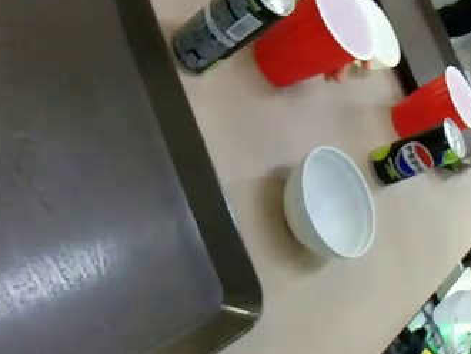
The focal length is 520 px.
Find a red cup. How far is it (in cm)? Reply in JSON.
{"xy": [326, 33], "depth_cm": 50.7}
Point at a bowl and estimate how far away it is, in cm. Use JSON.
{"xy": [330, 207], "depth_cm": 55.1}
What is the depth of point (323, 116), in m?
0.647
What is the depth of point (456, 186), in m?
0.915
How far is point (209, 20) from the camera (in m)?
0.431
